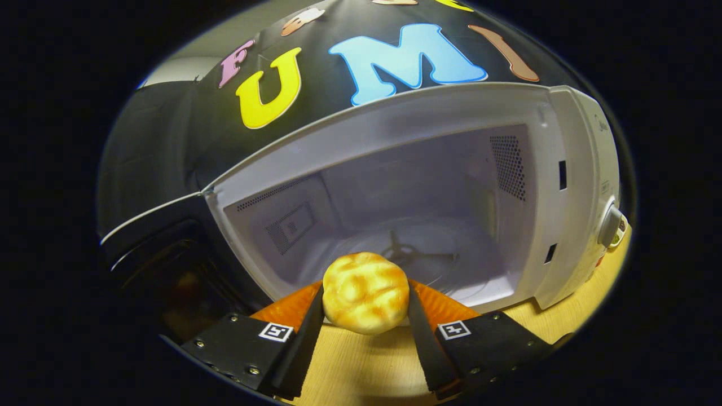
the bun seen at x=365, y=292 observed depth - 0.102 m
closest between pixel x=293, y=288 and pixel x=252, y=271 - pixel x=252, y=271
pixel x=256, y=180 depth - 0.116 m
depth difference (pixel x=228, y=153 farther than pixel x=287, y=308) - 0.425 m
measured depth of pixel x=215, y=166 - 0.548 m
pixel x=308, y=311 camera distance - 0.088 m
